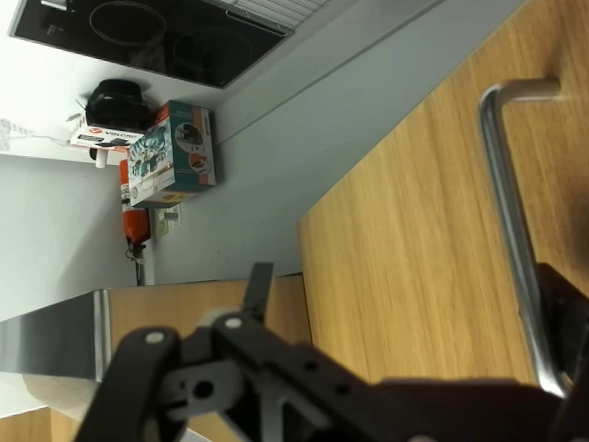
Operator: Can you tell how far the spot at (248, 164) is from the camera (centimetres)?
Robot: ~125.2 centimetres
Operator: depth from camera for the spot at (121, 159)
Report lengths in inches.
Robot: ~60.2 inches
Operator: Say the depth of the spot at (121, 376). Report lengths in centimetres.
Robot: ~9.6 centimetres
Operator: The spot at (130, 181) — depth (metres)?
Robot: ~1.418 metres
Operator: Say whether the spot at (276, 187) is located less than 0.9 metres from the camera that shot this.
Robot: No
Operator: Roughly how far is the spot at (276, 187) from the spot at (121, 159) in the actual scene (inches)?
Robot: ~25.9 inches
